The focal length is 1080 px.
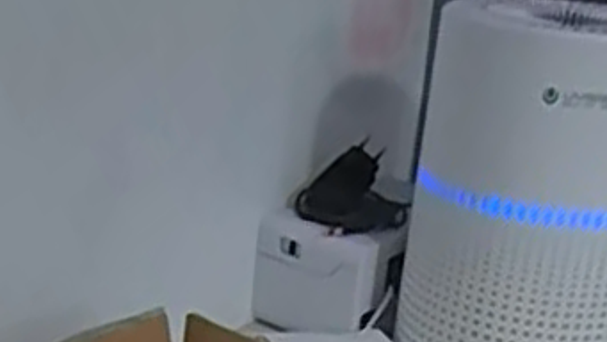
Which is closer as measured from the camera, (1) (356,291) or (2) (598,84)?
(2) (598,84)

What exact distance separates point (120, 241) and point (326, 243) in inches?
7.16

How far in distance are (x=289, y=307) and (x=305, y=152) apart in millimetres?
179

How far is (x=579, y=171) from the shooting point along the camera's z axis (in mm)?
836

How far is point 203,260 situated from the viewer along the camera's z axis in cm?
103.2

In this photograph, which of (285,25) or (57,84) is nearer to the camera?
(57,84)

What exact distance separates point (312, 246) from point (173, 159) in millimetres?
147

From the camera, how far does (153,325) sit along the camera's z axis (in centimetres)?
70.0

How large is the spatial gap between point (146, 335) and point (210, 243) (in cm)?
34.2

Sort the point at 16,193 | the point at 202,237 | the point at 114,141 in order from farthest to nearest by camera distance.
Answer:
the point at 202,237
the point at 114,141
the point at 16,193

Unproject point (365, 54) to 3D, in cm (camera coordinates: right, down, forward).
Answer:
(6.1, -11.7, 111.8)

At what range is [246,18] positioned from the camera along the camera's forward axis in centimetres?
99.0

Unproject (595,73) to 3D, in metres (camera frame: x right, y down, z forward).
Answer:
(0.207, -0.069, 0.814)

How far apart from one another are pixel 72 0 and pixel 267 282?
1.070ft

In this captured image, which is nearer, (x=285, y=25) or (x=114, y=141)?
(x=114, y=141)

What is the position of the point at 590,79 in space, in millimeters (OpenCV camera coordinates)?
(204, -65, 816)

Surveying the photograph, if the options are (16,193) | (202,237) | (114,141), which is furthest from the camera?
(202,237)

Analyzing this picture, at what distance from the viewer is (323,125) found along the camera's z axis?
1075 mm

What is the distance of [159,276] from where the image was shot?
1001 mm

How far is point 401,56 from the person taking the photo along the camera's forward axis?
3.922ft

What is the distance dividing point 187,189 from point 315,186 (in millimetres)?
119

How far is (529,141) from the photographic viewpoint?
831mm

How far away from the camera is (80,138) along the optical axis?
860 millimetres
